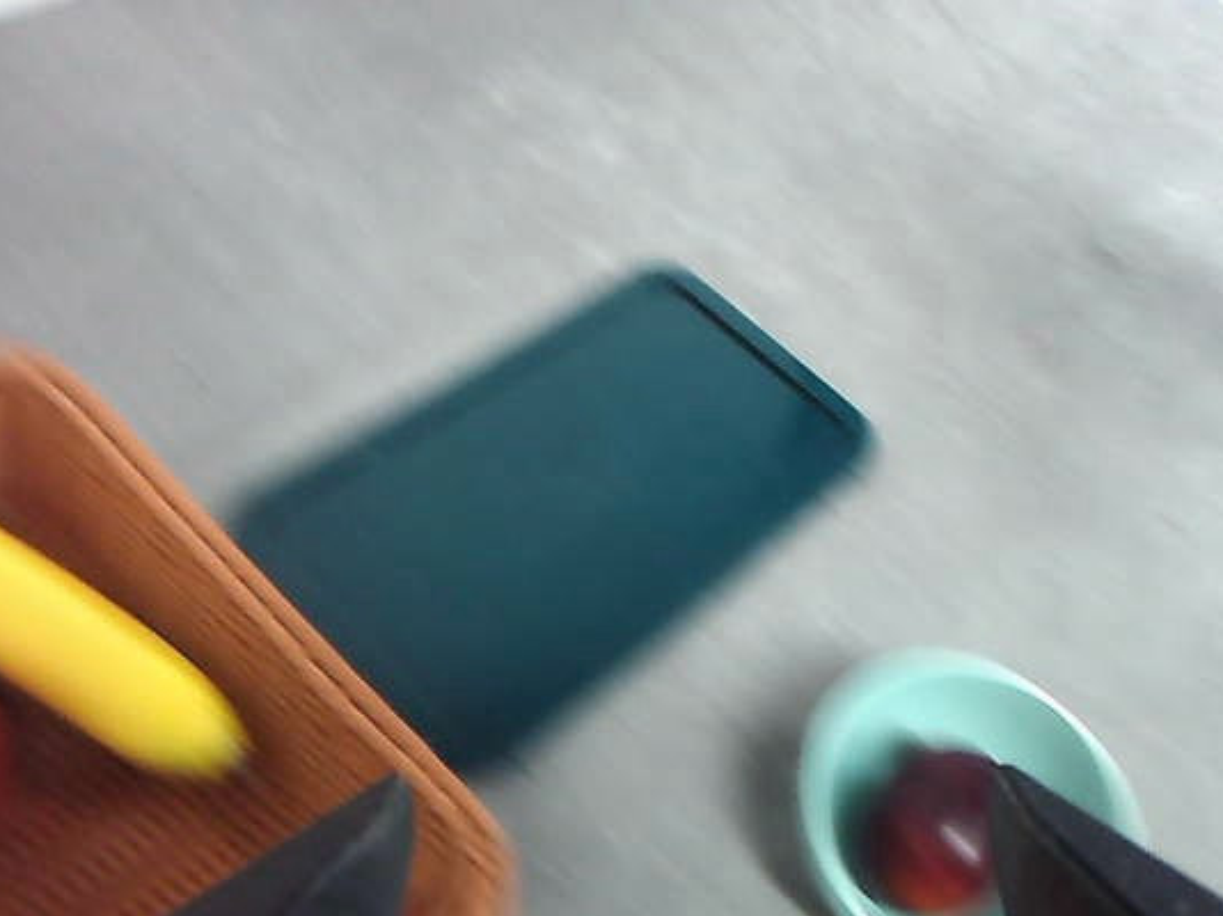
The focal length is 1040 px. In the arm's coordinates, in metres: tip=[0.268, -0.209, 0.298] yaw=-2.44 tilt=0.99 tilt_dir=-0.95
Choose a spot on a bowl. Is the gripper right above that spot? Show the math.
Bowl: at (853, 756)
Spot straight below the gripper: below the picture
Gap right in the picture ≈ 0.087 m
Gap up in the picture ≈ 0.125 m
Picture right, in the arm's axes = (cos(yaw), sin(yaw)) = (cos(-2.44), sin(-2.44)) = (-0.764, -0.645)
Picture up, in the arm's axes = (-sin(yaw), cos(yaw)) = (0.645, -0.764)
Move = gap right × picture right + gap up × picture up = 0.087 × (-0.764, -0.645) + 0.125 × (0.645, -0.764) = (0.014, -0.152) m
New position = tip + move = (0.268, -0.209) + (0.014, -0.152) = (0.282, -0.361) m
Distance to move = √(0.014² + (-0.152)²) = 0.153 m
Lined up (within 0.02 m)? 0.153 ≥ 0.02, so no
